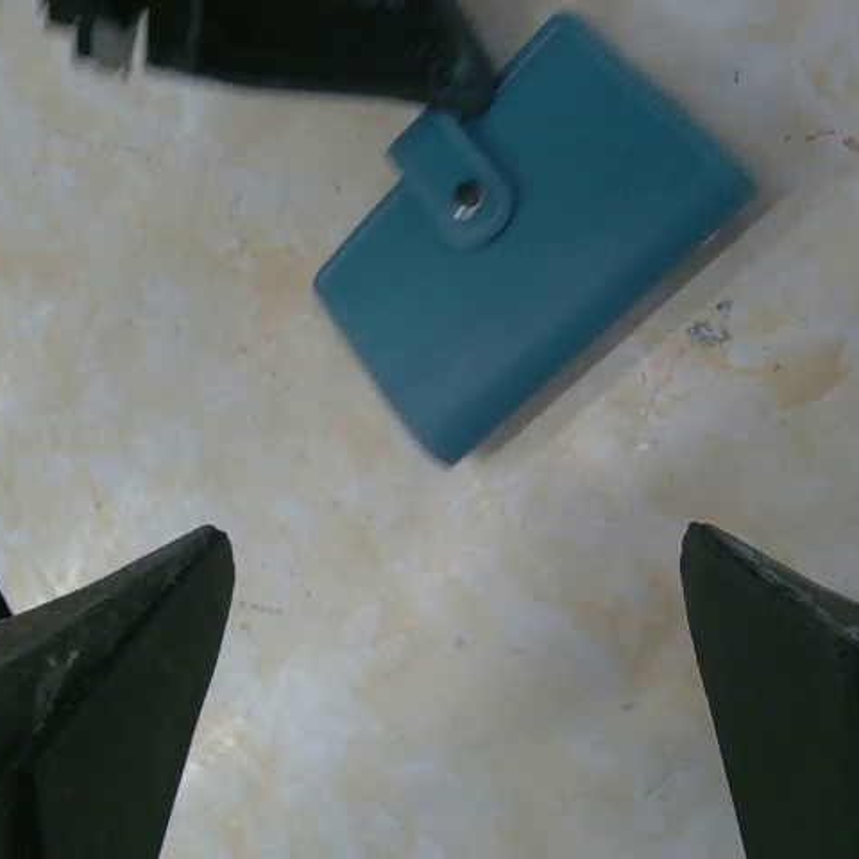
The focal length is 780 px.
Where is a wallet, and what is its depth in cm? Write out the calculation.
Pixel: (557, 197)
Opposite edges: (361, 360), (658, 92)
Span in pixels = sqrt((658 - 361)**2 + (360 - 92)**2) = 400 px
Actual span ~ 10.2 cm
Distance = focal length * actual span / span in pixels = 780 * 10.2 / 400 = 19.9 cm
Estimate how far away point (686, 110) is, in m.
0.196
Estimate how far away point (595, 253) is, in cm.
18.9
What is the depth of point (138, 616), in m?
0.108
